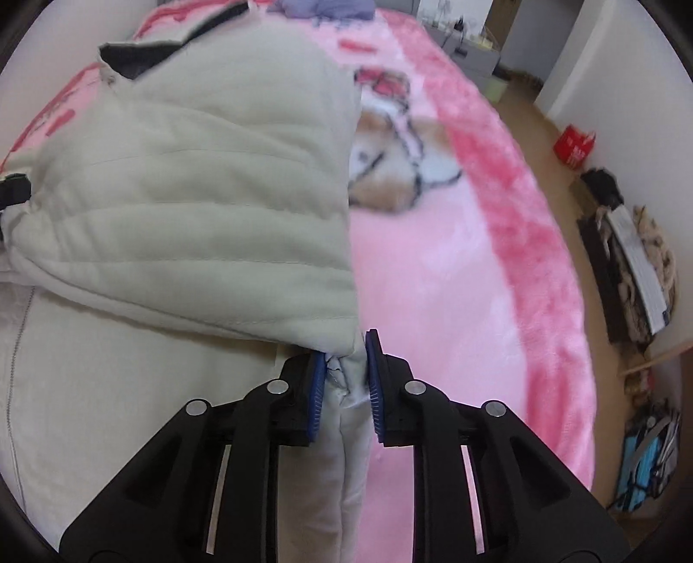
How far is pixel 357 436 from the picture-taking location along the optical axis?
106 mm

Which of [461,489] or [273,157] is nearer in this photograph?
[461,489]

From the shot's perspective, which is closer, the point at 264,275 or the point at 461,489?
the point at 461,489

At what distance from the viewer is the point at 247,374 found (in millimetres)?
111

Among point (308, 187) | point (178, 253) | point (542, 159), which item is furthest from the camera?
point (542, 159)

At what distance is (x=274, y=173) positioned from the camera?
0.113 metres

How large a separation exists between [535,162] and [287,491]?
5.559 ft

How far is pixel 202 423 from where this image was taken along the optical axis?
0.180 feet

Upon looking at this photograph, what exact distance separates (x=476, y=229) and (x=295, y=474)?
0.644 ft

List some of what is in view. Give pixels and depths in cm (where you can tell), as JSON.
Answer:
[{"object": "red box", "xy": [574, 144]}, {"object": "pink patterned blanket", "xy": [433, 282], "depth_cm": 15.7}, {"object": "jacket", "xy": [186, 208], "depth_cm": 10.1}]

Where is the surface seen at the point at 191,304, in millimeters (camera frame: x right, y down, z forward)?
(-63, 12, 96)

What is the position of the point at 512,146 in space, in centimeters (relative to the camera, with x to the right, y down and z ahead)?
(22.0, -16.9, 27.1)

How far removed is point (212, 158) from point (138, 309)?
0.260 ft

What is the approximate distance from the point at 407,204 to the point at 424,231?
0.025 metres

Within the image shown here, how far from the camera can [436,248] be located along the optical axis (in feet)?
0.552

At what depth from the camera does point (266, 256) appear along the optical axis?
10.6cm

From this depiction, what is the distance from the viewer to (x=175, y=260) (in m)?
0.095

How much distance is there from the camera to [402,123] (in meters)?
0.234
